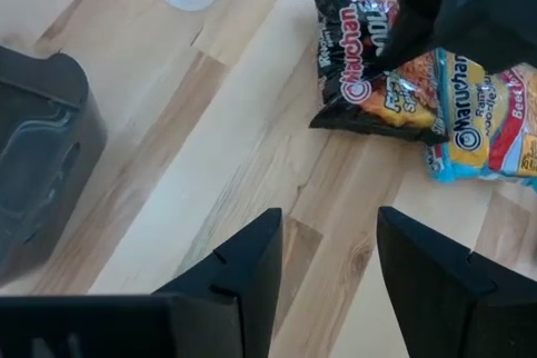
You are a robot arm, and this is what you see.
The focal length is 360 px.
With respect to the fingers, the dark bin at (3, 158) is located on the left.
In the pointing direction, the distance still to close between the jaws and the dark bin at (3, 158) is 13 cm.
